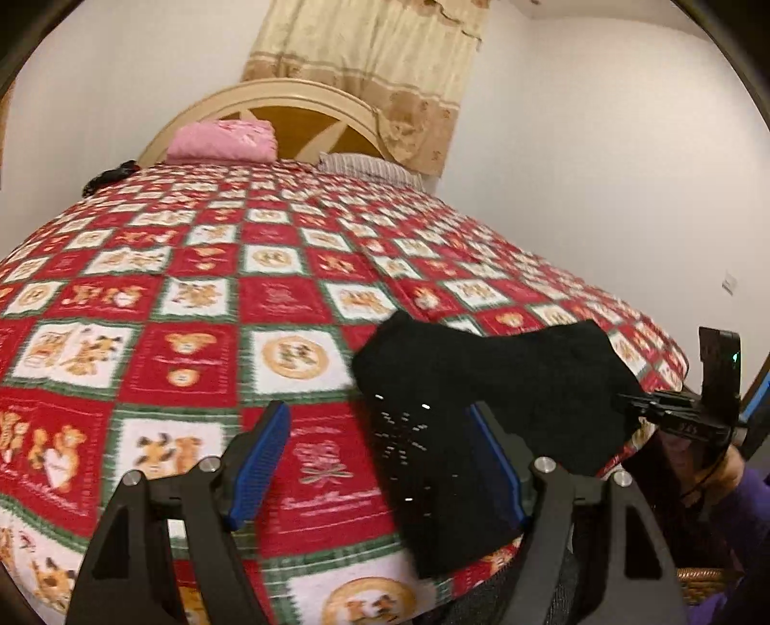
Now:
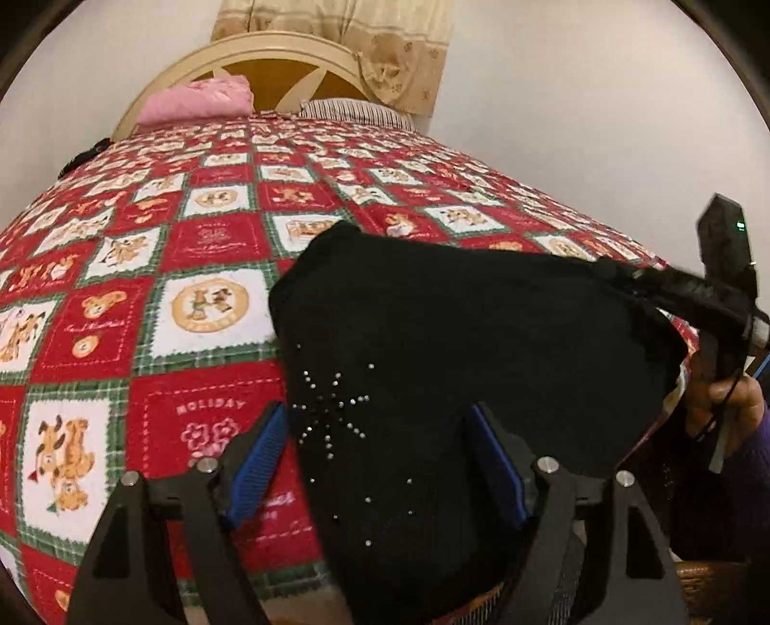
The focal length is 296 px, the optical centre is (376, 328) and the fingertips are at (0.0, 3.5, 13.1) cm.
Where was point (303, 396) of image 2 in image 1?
[383, 428]
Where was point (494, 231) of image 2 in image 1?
[501, 304]
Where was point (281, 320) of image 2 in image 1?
[362, 379]
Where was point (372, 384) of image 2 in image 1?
[432, 420]
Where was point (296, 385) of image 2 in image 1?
[377, 420]
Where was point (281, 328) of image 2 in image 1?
[363, 383]
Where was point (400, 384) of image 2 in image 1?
[451, 421]
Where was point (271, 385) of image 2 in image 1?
[358, 419]
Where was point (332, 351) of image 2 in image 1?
[403, 400]
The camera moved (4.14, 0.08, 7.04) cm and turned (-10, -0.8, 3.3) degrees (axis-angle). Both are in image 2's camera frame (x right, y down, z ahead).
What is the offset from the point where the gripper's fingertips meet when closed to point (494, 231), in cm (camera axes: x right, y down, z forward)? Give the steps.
In image 1: (501, 304)
Lens distortion: too large to triangulate
Depth by eye: about 28.4 cm
Right of the camera: about 12.6 cm
Down from the camera: about -10.3 cm
Offset = (right, down, depth) - fingertips = (12.6, -10.3, 28.4) - (0.0, 3.5, 13.1) = (12.6, -13.8, 15.3) cm
Would closing now pinch that exact spot? no
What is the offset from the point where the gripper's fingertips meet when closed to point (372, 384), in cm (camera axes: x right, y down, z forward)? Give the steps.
In image 1: (432, 420)
Lens distortion: small
With the camera's turn undone = (432, 420) rotated by (10, 0.8, -3.3) degrees = (438, 363)
Shift in x = 438 - 372 = 66 px
Pixels from centre = 438 - 376 = 62 px
Depth = (focal length * move right - pixels from centre * move ahead) / shift = (296 * 4.14 - 62 * 7.04) / 66 = (1225.44 - 436.48) / 66 = 788.96 / 66 = 12.0 cm
Right of the camera = (x - centre x) * depth / focal length = (372 - 376) * 12.0 / 296 = -0.2 cm
Down from the camera = (y - centre y) * depth / focal length = (384 - 328) * 12.0 / 296 = 2.3 cm
Offset = (right, down, depth) - fingertips = (-0.2, 2.3, 12.0) - (0.0, 3.5, 13.1) = (-0.2, -1.2, -1.1) cm
Would closing now pinch that exact spot? maybe
